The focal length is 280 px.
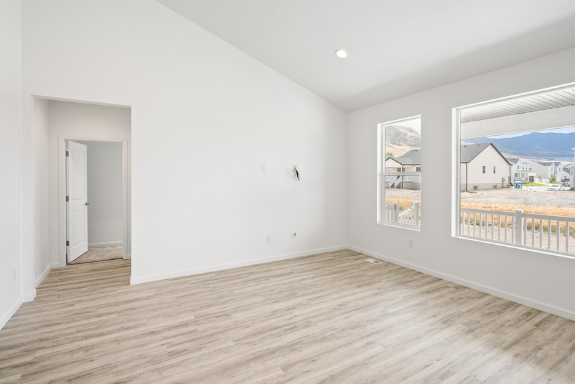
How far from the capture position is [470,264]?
3.57 m

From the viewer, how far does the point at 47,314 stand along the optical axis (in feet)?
9.97

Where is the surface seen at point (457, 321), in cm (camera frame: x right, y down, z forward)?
(166, 125, 274)

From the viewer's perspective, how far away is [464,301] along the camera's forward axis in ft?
10.4

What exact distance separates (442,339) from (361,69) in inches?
135

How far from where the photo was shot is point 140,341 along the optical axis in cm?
253

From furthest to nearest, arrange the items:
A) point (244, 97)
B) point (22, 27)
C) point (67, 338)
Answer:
1. point (244, 97)
2. point (22, 27)
3. point (67, 338)

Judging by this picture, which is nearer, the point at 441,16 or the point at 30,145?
the point at 441,16

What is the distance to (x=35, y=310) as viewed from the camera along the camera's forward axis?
312cm

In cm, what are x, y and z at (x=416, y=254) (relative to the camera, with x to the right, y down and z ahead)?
(197, 94, 428)

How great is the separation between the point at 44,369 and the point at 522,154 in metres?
5.11

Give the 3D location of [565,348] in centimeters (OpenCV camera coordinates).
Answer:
(227, 127, 229)

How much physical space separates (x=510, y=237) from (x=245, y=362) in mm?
3418

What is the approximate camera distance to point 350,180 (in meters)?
5.56

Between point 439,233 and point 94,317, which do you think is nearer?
point 94,317

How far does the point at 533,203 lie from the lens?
3251mm

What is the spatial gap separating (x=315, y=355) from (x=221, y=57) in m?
4.11

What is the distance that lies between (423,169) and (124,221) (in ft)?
16.2

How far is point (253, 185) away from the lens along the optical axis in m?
4.66

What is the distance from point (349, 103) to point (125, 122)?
3959 mm

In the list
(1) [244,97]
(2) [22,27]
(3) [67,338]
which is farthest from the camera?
(1) [244,97]

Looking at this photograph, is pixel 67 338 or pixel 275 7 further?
pixel 275 7

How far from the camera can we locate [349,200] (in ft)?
18.4
